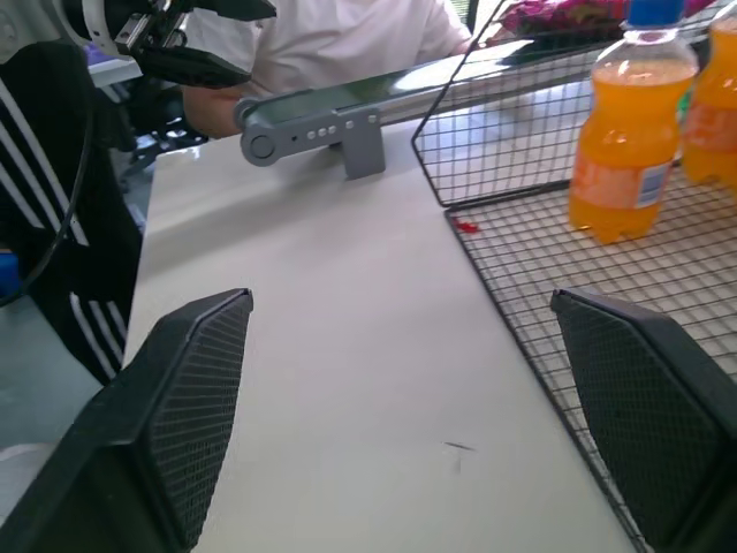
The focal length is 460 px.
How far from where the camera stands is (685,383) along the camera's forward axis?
6.2 centimetres

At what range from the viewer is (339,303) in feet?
1.07

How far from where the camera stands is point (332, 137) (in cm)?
44.4

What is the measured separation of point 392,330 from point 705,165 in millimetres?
295

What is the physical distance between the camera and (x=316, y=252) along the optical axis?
383 mm

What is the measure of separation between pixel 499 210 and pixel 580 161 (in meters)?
0.09

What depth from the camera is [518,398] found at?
246 mm

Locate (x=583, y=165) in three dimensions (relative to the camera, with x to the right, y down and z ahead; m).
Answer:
(0.153, -0.078, 0.315)

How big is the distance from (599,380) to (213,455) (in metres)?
0.07

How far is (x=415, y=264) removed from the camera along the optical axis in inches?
13.80

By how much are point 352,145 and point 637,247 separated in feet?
0.89

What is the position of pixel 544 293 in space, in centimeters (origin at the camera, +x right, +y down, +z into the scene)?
(12.2, 1.2, 30.8)

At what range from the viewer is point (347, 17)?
76.6cm

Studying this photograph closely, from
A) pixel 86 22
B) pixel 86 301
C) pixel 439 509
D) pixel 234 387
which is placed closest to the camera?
pixel 234 387

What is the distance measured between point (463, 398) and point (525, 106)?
44.3 cm

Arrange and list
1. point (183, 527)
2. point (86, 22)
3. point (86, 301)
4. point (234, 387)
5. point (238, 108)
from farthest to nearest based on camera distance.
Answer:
point (86, 301)
point (238, 108)
point (86, 22)
point (234, 387)
point (183, 527)

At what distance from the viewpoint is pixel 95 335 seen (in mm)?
812

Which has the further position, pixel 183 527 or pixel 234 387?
pixel 234 387

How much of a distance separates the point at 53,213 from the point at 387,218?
584 millimetres

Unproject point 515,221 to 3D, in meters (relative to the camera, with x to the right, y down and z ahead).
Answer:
(0.126, -0.046, 0.379)

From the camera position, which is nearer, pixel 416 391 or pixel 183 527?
pixel 183 527

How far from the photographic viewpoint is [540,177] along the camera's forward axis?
428 millimetres
